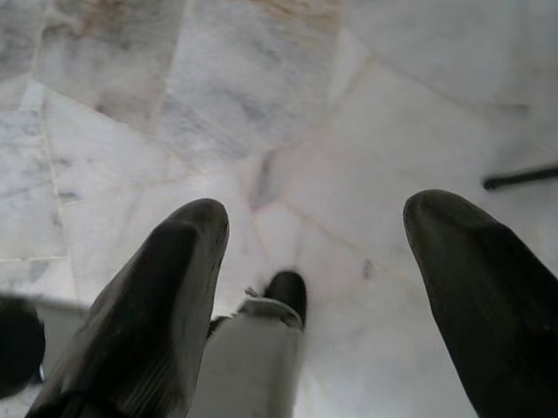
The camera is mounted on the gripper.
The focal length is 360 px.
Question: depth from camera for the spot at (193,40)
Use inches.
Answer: 27.4 inches

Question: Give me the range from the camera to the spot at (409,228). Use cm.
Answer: 10.3 centimeters

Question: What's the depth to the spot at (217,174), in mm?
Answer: 667 millimeters

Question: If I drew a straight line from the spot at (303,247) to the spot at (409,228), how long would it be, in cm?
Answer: 53.5 centimeters

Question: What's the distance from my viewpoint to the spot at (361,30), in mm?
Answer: 654 millimeters

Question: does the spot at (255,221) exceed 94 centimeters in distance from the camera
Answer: No

